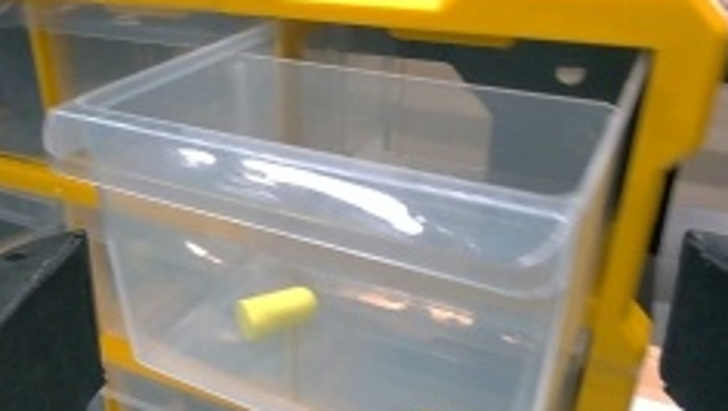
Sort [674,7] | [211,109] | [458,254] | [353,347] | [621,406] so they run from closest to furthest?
[458,254], [353,347], [674,7], [211,109], [621,406]

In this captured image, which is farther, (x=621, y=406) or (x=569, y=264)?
(x=621, y=406)

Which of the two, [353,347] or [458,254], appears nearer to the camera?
[458,254]

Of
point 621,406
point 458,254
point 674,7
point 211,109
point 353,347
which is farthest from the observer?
point 621,406

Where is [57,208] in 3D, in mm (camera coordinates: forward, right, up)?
(312, -147, -1)

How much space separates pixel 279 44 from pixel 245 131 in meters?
0.035

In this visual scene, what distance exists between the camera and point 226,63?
8.09 inches

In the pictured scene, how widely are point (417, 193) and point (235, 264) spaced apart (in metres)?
0.060

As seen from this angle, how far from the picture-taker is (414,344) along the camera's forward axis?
0.146 meters

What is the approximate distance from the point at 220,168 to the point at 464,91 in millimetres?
106

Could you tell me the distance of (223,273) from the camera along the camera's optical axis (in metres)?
0.160

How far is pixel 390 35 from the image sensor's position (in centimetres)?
21.4

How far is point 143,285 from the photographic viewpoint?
6.85 inches

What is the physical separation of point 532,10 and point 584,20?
0.046 ft

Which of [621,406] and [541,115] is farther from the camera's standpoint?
[621,406]

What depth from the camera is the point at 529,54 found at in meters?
0.203

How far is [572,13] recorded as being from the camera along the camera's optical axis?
0.186m

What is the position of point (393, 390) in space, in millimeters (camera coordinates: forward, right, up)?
(153, 7, -42)

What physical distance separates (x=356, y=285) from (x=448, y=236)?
3.8 centimetres

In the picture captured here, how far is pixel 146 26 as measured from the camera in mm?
246

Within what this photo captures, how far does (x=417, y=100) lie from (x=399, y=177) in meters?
0.105

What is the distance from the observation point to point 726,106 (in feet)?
4.391

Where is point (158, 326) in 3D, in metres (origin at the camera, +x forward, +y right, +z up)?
(0.177, -0.056, -0.033)
